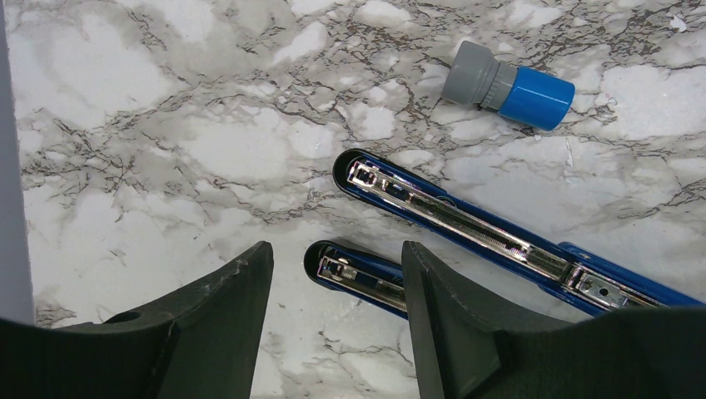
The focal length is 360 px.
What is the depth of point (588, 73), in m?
0.20
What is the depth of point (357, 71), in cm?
23.0
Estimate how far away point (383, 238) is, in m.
0.23
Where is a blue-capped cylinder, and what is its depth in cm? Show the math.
Position in the image: (530, 96)
Edges: (451, 68), (566, 112)
Apparent span = sqrt((566 - 451)^2 + (112 - 68)^2) = 123 px
Real span: about 6.4 cm
Depth = focal length * real span / apparent span = 360 * 6.4 / 123 = 18.7 cm
